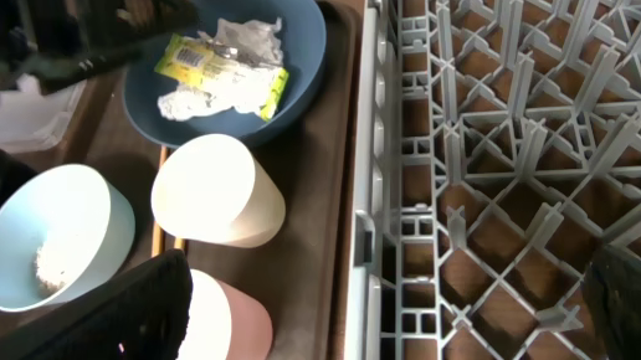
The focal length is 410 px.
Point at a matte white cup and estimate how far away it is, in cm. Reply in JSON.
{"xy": [218, 204], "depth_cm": 26.8}
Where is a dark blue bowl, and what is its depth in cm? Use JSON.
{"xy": [245, 0], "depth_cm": 41.9}
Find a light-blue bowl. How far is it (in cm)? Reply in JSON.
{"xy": [68, 200], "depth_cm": 36.3}
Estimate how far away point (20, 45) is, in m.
0.222
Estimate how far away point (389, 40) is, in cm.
35.2
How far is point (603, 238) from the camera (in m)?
0.284
